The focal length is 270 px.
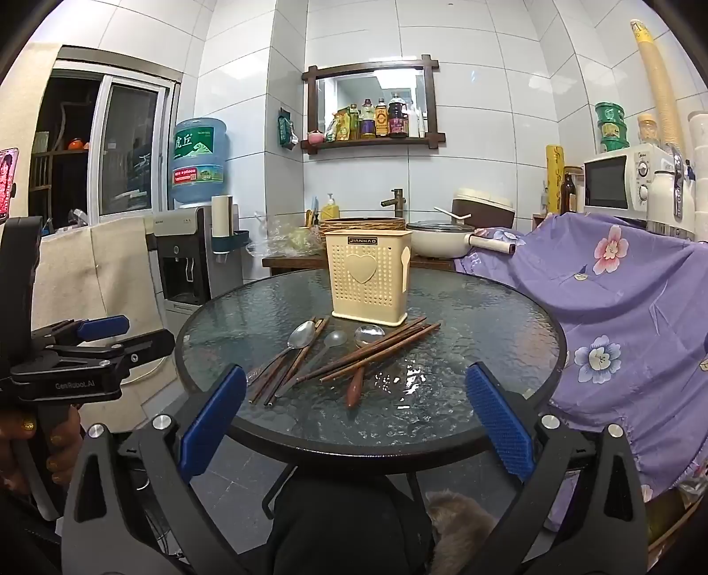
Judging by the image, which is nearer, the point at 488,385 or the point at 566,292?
the point at 488,385

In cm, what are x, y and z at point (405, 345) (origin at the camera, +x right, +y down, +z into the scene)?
(7.7, 8.8, 39.4)

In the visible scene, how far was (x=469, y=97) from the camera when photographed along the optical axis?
43.98 inches

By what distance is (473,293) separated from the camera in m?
0.62

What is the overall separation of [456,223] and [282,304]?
30.83 inches

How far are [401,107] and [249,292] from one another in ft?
3.74

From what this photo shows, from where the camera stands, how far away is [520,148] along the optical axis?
112.5cm

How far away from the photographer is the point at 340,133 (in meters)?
1.27

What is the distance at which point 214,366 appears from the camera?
338 mm

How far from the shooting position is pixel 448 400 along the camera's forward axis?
26.8 centimetres

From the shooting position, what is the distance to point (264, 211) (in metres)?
1.15

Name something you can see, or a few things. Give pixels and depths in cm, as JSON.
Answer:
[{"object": "rounded reddish-brown wooden handle", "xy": [355, 385], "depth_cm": 28.2}]

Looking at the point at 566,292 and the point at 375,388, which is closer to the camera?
the point at 375,388

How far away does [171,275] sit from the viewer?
1066mm

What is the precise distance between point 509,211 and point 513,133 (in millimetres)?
509

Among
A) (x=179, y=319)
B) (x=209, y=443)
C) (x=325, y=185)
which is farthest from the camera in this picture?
(x=325, y=185)

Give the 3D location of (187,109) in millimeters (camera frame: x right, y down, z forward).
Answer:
(-915, -970, 1055)

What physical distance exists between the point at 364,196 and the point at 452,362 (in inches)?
48.50
